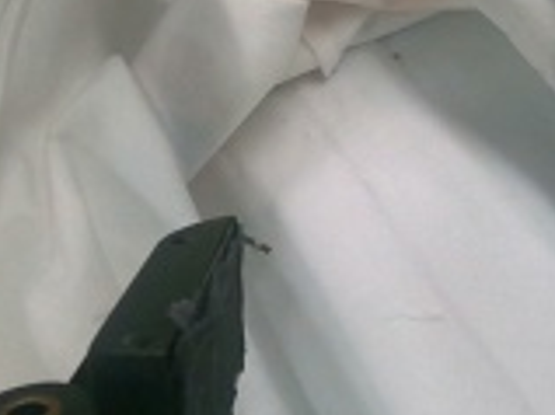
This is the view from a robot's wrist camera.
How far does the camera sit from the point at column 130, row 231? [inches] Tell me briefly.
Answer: The depth of the point at column 130, row 231 is 8.3 in.
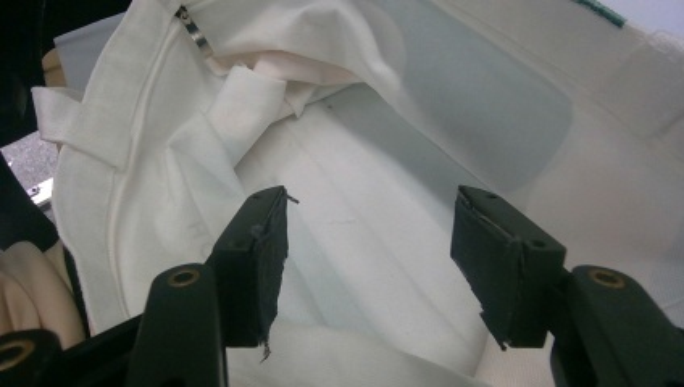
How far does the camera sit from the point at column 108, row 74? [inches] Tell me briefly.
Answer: The depth of the point at column 108, row 74 is 7.4 in.
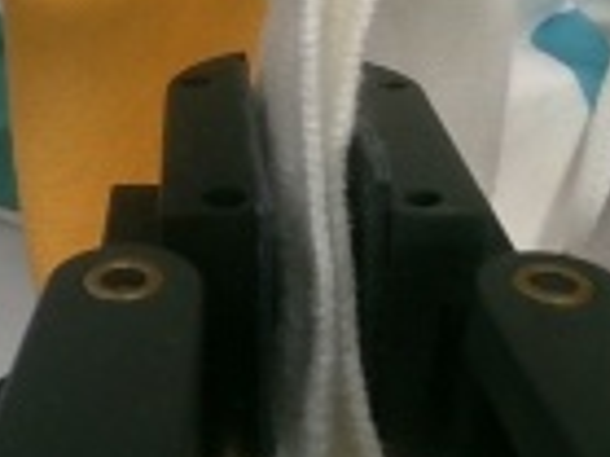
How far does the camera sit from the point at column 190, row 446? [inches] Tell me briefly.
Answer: The depth of the point at column 190, row 446 is 2.5 in.
